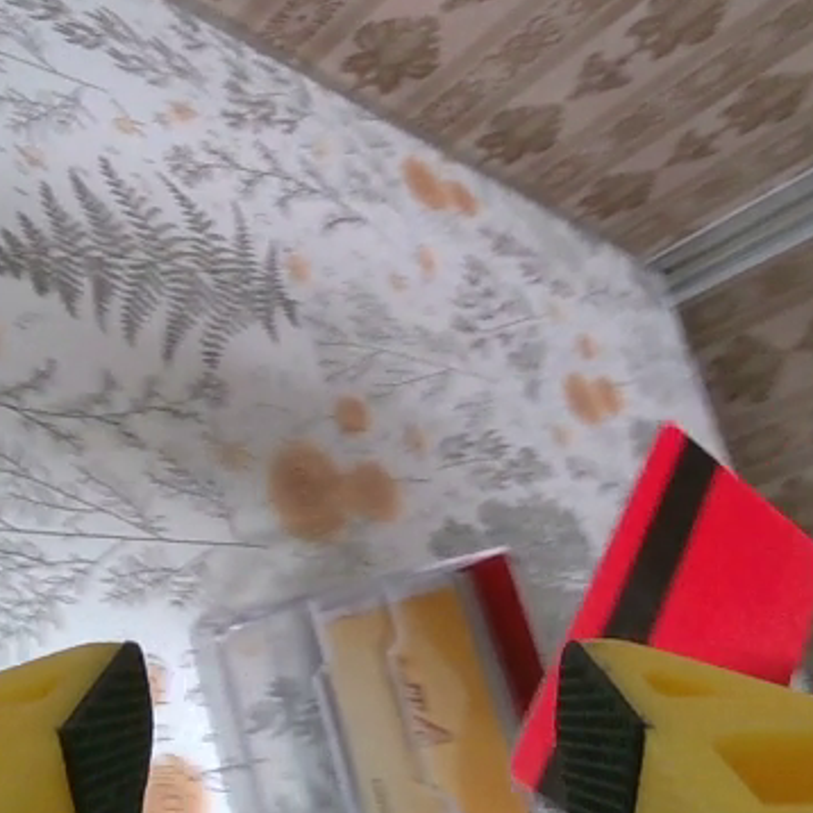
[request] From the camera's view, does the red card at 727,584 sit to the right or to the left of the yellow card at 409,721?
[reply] right
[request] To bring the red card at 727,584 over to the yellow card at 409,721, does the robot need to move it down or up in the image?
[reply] down
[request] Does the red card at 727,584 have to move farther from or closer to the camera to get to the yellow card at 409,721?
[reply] farther
